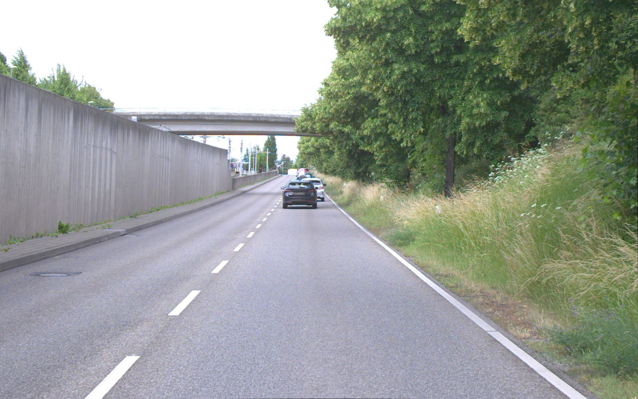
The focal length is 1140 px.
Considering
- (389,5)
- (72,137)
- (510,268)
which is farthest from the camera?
(389,5)

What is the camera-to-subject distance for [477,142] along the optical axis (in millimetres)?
31830

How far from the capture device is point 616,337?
27.4 feet

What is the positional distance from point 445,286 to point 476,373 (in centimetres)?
770

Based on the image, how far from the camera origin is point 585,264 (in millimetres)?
12063

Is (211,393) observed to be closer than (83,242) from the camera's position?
Yes

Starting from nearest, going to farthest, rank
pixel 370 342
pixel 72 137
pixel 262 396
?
pixel 262 396 → pixel 370 342 → pixel 72 137

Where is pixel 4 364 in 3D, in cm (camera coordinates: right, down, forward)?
(-261, 140, 952)

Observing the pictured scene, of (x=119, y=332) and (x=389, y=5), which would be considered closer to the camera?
(x=119, y=332)

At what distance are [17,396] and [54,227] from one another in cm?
1863

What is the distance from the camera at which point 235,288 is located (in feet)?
53.6

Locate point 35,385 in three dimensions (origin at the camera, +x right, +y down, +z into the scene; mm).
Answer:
(-2141, 1438, 8655)

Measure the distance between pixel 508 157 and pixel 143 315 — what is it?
20214 mm

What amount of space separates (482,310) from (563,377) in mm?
4674

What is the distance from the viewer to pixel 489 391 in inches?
334

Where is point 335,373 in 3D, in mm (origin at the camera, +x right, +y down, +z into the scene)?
(150, 1429, 9209)

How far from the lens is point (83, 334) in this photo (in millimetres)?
11330

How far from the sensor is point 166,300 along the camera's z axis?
1465 centimetres

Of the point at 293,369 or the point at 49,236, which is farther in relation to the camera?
the point at 49,236

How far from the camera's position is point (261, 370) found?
924 cm

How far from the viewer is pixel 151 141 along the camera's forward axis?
41733 millimetres

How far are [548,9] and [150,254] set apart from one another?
1170 centimetres

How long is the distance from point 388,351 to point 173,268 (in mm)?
9800
